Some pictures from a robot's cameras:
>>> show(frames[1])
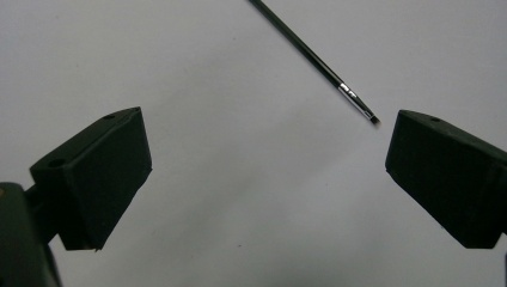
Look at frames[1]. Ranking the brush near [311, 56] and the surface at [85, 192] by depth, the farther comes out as the brush near [311, 56].
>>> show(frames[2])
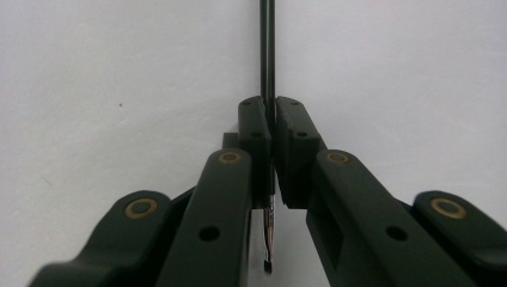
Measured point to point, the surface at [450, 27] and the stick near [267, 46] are 89mm apart.
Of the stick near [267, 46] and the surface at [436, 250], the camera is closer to the surface at [436, 250].
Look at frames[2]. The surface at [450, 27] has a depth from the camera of 121mm.
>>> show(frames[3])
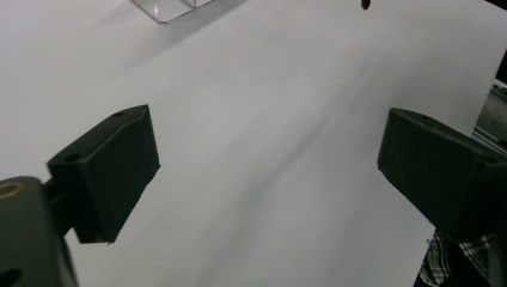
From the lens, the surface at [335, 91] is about 250mm away.
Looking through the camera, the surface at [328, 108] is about 238mm away.
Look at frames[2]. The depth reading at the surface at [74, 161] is 109mm.
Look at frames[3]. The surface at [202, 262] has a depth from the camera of 161mm.
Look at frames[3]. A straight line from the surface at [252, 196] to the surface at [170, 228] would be 59mm long.
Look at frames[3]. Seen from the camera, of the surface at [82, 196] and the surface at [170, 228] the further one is the surface at [170, 228].
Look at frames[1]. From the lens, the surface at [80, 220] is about 61mm away.
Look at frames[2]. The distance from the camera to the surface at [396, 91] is 121mm.
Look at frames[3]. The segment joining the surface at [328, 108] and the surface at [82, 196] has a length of 212mm.
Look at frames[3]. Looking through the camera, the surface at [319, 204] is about 191mm away.
